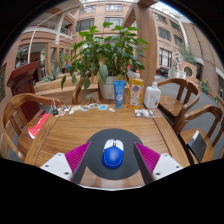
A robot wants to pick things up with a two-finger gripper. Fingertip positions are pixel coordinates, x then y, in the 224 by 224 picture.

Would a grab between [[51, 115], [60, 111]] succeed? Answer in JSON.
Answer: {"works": true}

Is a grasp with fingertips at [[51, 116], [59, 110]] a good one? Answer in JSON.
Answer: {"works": true}

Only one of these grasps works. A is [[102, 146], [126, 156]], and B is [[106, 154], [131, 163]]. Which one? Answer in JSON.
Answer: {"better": "A", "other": "finger_hits_object"}

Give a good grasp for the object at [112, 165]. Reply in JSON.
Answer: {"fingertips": [[101, 148], [127, 154]]}

